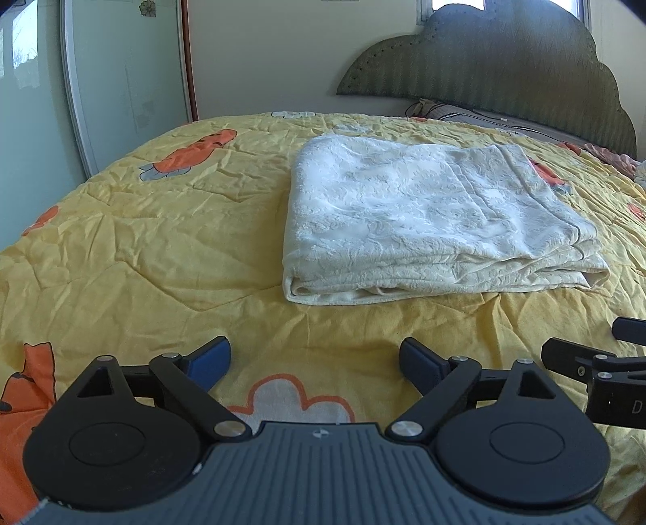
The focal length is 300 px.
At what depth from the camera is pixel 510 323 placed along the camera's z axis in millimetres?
160

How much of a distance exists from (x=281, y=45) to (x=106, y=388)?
1488 millimetres

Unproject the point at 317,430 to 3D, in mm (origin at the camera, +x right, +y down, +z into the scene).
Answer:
(0, 36, 61)

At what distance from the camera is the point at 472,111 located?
43.18 inches

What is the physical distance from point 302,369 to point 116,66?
1.141m

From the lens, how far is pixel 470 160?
28.8 centimetres

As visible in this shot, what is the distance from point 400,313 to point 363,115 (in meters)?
0.604

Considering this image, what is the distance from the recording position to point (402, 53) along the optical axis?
105.6cm

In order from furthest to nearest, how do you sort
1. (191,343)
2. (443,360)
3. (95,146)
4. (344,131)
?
(95,146) > (344,131) > (191,343) > (443,360)

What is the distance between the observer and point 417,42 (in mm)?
1012

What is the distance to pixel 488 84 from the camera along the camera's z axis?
1.073 meters

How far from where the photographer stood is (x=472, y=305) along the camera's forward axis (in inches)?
6.80

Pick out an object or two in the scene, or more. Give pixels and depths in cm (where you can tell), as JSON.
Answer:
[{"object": "pillow", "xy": [464, 113], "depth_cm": 95.0}, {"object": "yellow bedspread", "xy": [162, 226], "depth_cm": 24.5}, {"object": "green padded headboard", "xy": [504, 73], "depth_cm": 101.6}, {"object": "glass wardrobe door", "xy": [121, 81]}]

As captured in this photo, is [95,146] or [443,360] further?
[95,146]

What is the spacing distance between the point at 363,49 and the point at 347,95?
248mm

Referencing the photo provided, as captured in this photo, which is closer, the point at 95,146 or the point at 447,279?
the point at 447,279

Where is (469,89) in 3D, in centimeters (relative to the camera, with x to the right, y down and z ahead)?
(71.8, -86.5, 111.3)

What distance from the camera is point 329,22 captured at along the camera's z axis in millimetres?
1011
